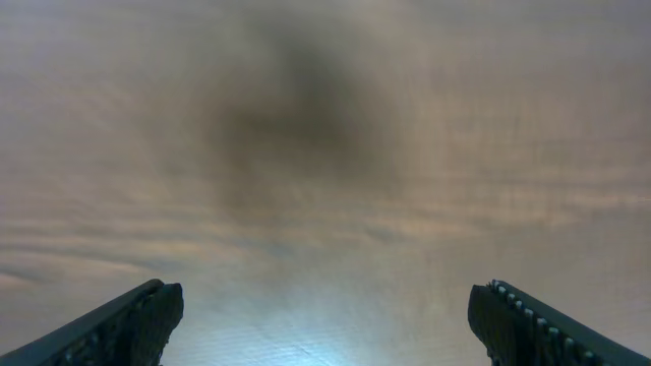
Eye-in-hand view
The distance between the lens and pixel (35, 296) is 218mm.
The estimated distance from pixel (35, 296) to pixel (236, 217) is 139mm.
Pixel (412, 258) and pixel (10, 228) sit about 287mm from each other.
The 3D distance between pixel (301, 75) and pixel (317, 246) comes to 141mm.
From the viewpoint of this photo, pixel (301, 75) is 275mm away.
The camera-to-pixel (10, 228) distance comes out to 223mm.
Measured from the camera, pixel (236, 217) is 247mm away.
